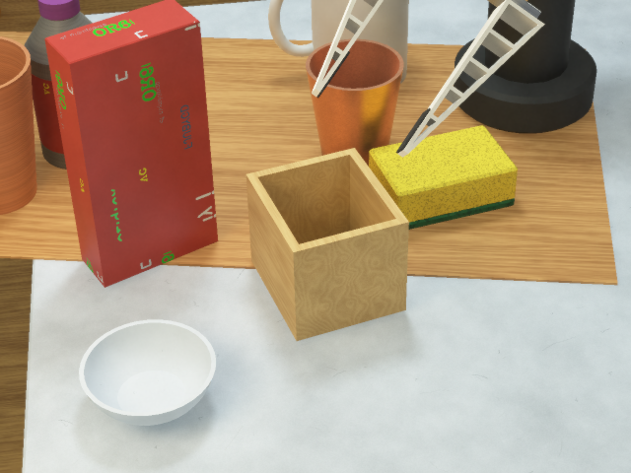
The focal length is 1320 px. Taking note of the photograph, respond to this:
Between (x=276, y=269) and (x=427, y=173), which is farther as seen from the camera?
(x=427, y=173)

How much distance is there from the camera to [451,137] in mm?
1003

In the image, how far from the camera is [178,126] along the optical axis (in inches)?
34.92

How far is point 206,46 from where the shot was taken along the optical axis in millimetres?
1182

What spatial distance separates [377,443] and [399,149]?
0.237m

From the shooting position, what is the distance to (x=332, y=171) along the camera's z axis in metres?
0.919

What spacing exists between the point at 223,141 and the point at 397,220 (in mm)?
254

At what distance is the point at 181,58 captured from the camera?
33.78 inches

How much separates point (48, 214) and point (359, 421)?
1.028 feet

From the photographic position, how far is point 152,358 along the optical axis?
86.2 centimetres

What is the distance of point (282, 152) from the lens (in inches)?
41.45

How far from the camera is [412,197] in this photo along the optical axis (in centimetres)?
95.4

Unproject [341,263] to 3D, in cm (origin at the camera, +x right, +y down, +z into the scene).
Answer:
(1.7, 1.8, 85.5)

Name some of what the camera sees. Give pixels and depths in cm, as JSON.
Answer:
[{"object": "sponge", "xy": [447, 176], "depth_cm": 96.3}, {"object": "cup", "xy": [356, 107], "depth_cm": 98.2}]

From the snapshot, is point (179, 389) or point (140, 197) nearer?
point (179, 389)

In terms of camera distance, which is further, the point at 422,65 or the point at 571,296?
the point at 422,65

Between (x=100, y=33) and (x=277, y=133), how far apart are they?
0.858 ft

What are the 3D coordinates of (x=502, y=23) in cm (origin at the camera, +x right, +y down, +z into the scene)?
(14.7, -16.8, 103.9)
